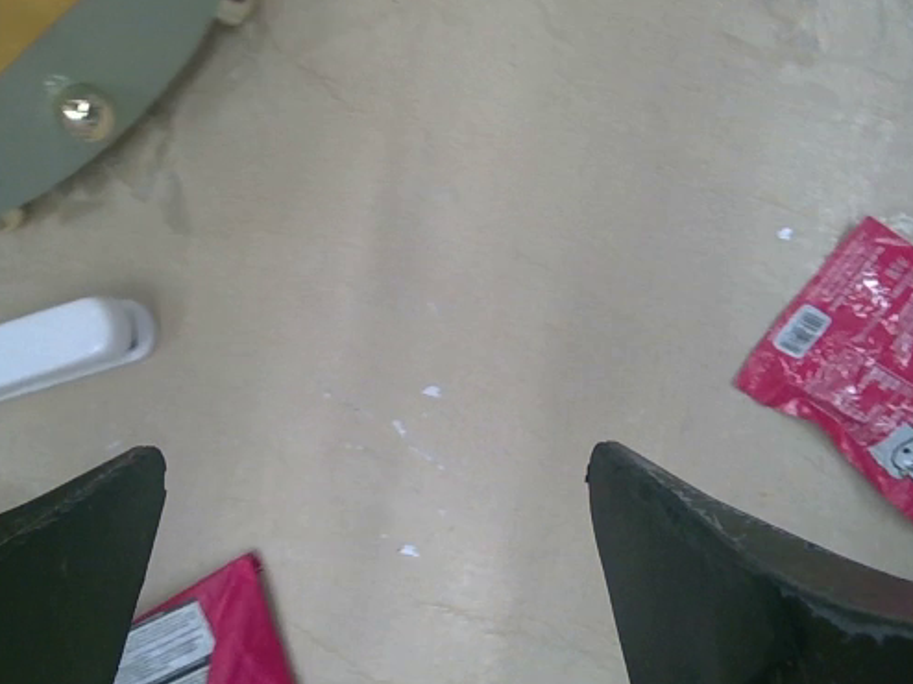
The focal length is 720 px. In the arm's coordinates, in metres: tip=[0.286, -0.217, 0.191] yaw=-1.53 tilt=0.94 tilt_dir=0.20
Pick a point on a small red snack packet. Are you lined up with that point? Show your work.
Small red snack packet: pixel (878, 354)
Where the gripper would land, going straight down: (475, 434)
Error right in the image ≈ 0.163 m
Error up in the image ≈ 0.032 m
Image right, in the arm's axes = (cos(yaw), sin(yaw)) = (cos(-1.53), sin(-1.53)) = (0.041, -0.999)
Image up, in the arm's axes = (-sin(yaw), cos(yaw)) = (0.999, 0.041)
Move = error right * image right + error up * image up = 0.163 * (0.041, -0.999) + 0.032 * (0.999, 0.041) = (0.039, -0.162) m
Goal = tip + move = (0.286, -0.217) + (0.039, -0.162) = (0.325, -0.379) m
Length of the move = sqrt(0.039^2 + (-0.162)^2) = 0.167 m
Lined up (within 0.02 m)? 0.167 >= 0.02, so no
